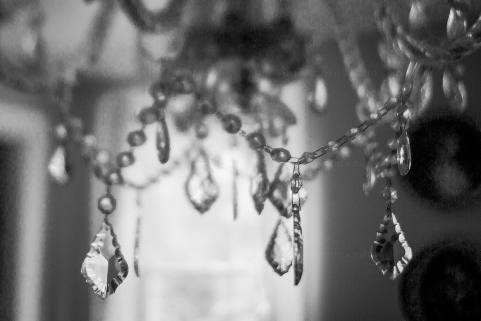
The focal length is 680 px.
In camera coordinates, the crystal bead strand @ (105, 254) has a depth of 18 in.
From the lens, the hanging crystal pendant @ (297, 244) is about 17 in away.
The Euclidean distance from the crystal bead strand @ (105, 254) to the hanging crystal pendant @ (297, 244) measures 5 in.
